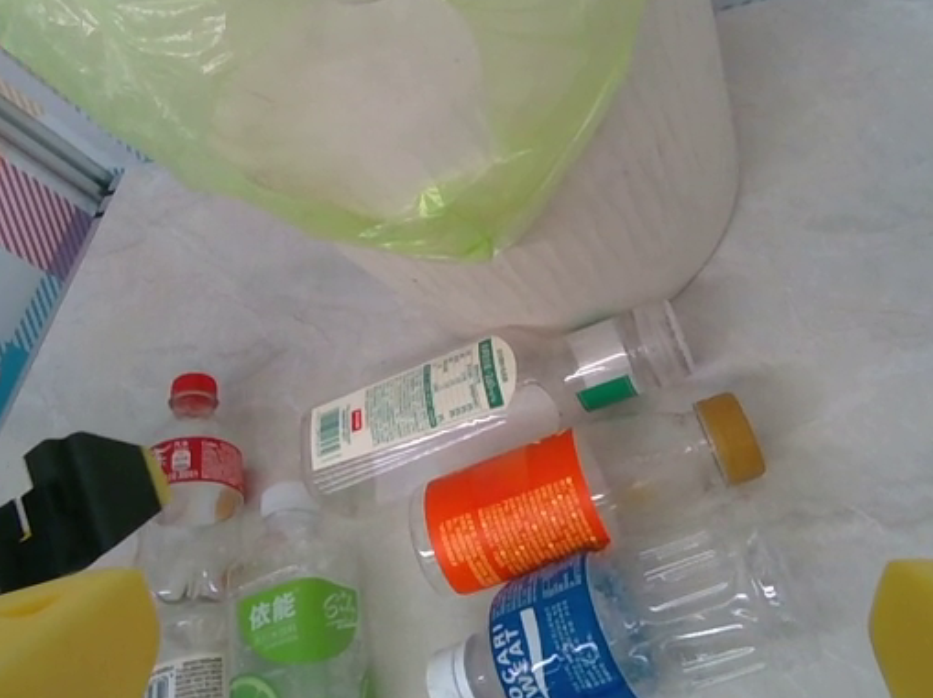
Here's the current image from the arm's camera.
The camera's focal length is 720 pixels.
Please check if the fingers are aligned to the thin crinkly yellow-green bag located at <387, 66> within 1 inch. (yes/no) No.
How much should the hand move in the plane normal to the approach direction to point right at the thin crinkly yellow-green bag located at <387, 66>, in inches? 1.4 inches to the left; 1.9 inches up.
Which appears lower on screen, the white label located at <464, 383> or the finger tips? The finger tips.
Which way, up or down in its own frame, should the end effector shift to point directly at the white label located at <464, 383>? Down.
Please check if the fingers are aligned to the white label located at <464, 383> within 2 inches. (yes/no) No.
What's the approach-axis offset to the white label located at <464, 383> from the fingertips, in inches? 9.4 inches.
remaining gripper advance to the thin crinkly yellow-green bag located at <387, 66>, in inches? 6.3 inches.
